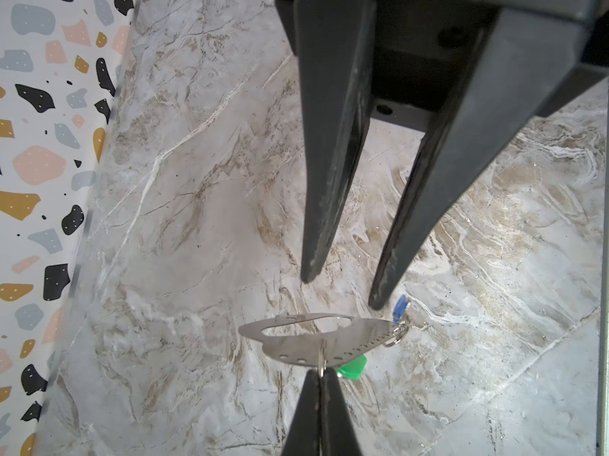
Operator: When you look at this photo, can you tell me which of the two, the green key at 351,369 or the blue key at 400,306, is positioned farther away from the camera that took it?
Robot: the blue key
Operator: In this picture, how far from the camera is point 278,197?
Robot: 36.3 cm
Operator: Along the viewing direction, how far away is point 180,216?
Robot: 40.4 cm
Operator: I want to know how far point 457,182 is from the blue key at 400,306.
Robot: 25.4 cm
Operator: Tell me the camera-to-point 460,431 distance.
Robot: 25.7 cm
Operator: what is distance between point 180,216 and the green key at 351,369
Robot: 36.6 cm
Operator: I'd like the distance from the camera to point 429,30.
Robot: 6.8 cm
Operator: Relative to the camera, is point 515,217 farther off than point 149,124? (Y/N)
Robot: N
